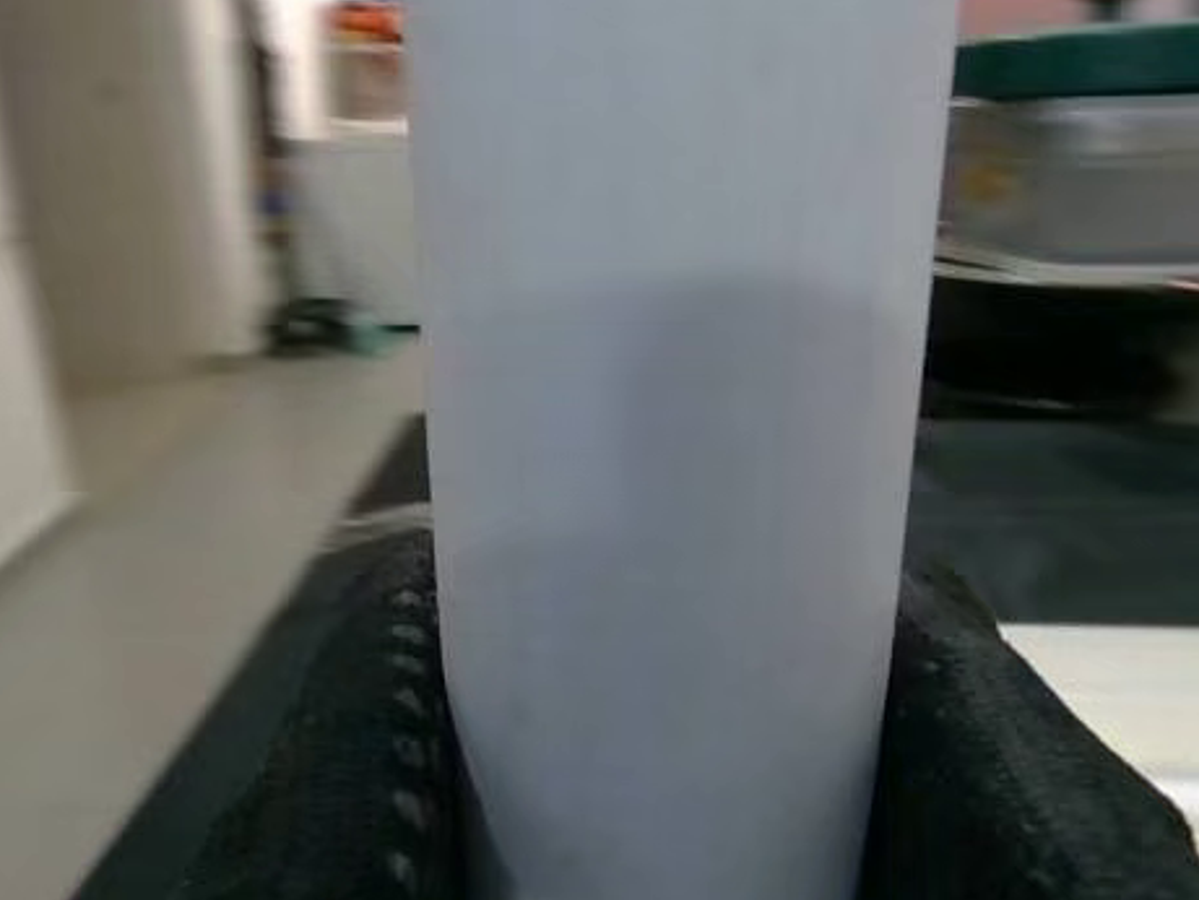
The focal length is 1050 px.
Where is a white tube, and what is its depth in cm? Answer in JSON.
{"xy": [680, 110], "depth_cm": 5.6}
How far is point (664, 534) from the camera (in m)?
0.061
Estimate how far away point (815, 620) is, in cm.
6.4
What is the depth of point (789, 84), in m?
0.056
